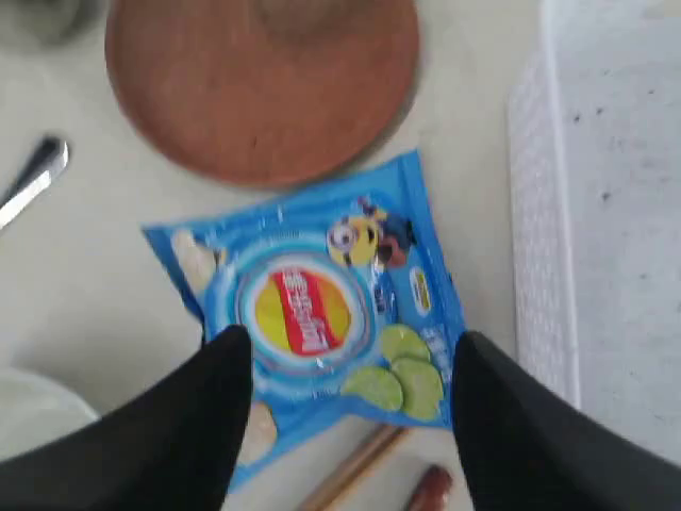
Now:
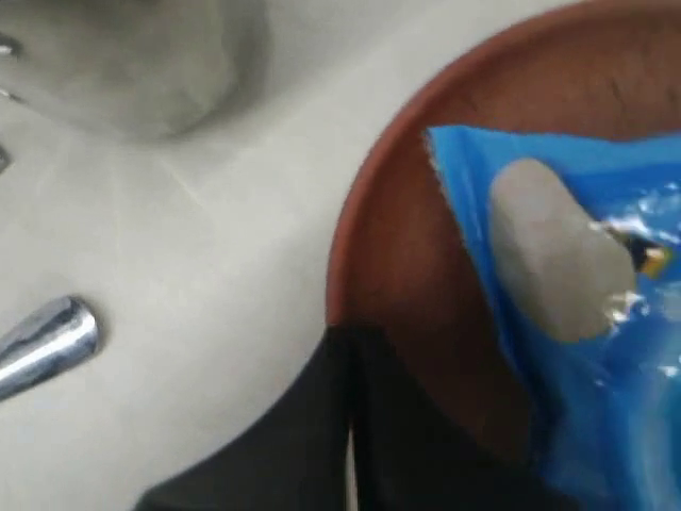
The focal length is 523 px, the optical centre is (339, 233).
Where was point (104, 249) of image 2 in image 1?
[62, 128]
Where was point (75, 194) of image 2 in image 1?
[39, 108]
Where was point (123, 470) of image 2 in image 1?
[110, 227]
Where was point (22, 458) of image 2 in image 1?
[60, 242]
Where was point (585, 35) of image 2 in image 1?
out of view
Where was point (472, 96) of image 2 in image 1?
out of view
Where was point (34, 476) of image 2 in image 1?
[69, 249]
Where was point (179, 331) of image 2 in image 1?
[111, 151]
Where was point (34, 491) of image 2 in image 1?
[71, 256]
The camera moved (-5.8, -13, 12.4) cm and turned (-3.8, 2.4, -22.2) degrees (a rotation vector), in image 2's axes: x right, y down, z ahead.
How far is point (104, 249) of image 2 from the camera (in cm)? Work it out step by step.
In image 1: (62, 128)
Lens distortion: small
With the camera's turn undone = (62, 128) rotated by (3.8, -2.4, 22.2) degrees = (98, -17)
Parallax in y = -17 − 249 = -266 px
Pixels from centre = -17 − 233 = -250 px
Depth = (focal length × move down − pixels from centre × move ahead) / parallax = (523 × (-13) − (-250) × 12.4) / (-266) = (-6799 − (-3100)) / (-266) = -3699 / (-266) = 13.9 cm
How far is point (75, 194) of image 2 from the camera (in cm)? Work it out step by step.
In image 1: (39, 108)
Lens distortion: small
With the camera's turn undone = (39, 108) rotated by (3.8, -2.4, 22.2) degrees = (82, -46)
Parallax in y = -46 − 194 = -240 px
Pixels from centre = -46 − 233 = -279 px
Depth = (focal length × move down − pixels from centre × move ahead) / parallax = (523 × (-13) − (-279) × 12.4) / (-240) = (-6799 − (-3459.6)) / (-240) = -3339.4 / (-240) = 13.9 cm
